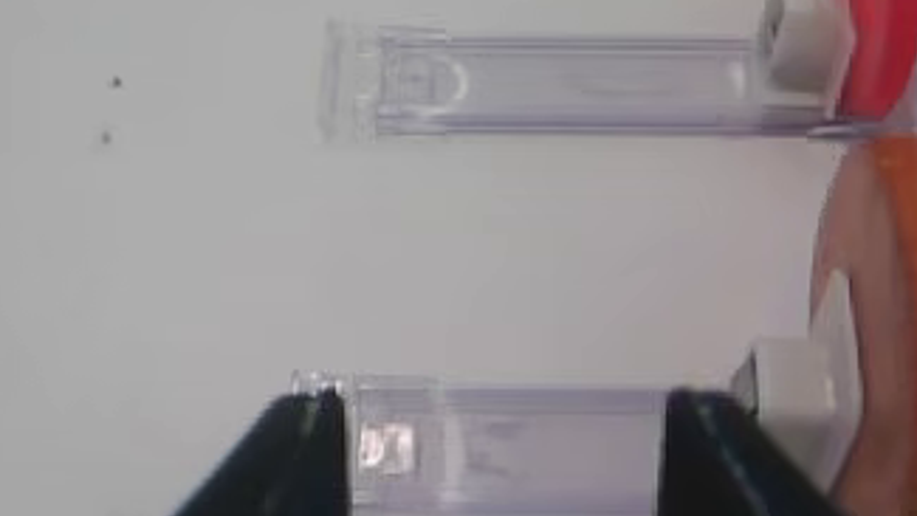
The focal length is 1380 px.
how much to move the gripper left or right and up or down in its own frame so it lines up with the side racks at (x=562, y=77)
2.2 cm right, 6.3 cm down
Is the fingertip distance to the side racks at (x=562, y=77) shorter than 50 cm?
yes
